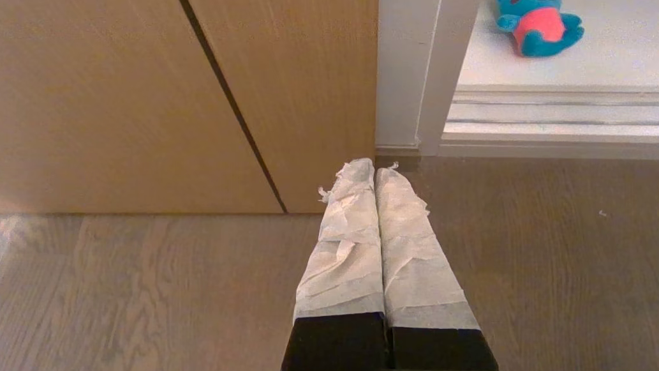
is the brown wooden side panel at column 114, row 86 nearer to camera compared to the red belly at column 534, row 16 Yes.
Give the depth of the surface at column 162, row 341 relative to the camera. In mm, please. About 706 millimetres.
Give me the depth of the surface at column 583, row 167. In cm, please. 78.3 centimetres or so.
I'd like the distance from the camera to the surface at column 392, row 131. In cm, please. Somewhere near 72.3 centimetres.
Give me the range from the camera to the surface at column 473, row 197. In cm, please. That's 77.4 centimetres.
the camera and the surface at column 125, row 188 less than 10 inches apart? No.
